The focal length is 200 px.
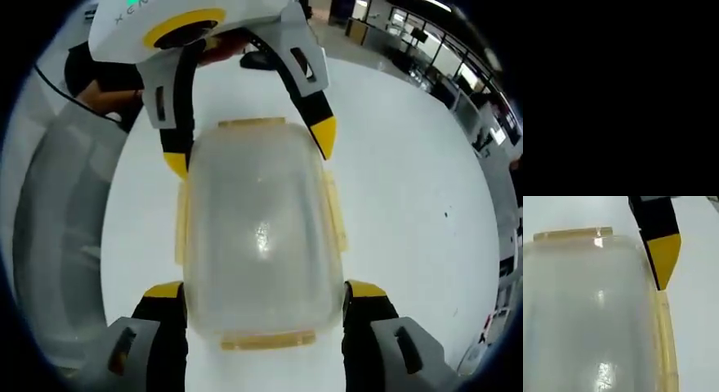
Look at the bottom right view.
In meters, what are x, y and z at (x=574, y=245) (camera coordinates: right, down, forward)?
(-0.034, -0.038, 0.145)

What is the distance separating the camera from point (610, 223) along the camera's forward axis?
266 mm

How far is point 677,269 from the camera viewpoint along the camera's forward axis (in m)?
0.229

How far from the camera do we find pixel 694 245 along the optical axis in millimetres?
257

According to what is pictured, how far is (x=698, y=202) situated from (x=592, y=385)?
366 mm

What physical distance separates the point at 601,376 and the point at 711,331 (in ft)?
0.459

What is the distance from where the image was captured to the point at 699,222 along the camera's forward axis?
0.290 metres

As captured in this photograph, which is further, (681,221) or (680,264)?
(681,221)

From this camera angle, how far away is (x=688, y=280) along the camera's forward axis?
222mm

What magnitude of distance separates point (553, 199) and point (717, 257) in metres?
0.272

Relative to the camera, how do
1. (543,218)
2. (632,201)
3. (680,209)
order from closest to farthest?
(632,201) < (543,218) < (680,209)

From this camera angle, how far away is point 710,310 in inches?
8.00

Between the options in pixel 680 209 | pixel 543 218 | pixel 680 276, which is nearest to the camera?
pixel 680 276

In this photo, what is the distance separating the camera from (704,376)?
0.164 m

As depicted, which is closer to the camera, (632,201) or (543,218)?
(632,201)

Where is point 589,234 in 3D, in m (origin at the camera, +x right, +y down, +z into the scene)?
(-0.022, -0.047, 0.149)

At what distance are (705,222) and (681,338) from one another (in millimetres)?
213

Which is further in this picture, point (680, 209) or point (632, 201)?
point (680, 209)

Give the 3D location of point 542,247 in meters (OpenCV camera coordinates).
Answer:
(-0.059, -0.038, 0.144)

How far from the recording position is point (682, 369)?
167 mm

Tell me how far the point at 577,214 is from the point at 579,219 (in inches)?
0.62

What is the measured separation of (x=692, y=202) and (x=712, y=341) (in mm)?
264

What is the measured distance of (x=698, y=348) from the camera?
179 mm
